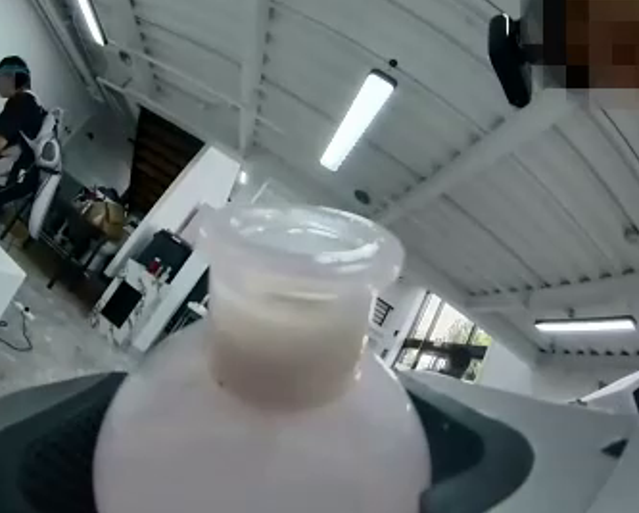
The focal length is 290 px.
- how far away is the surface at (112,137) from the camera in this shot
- It's about 4.32 m away.
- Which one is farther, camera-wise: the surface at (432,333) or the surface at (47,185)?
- The surface at (432,333) is the farther one.
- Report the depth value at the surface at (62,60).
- It's roughly 2.60 m from the lens.
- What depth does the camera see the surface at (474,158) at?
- Somewhere near 2.07 m.
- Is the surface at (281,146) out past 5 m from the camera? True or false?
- False
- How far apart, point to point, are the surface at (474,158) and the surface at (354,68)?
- They're about 1.13 m apart.
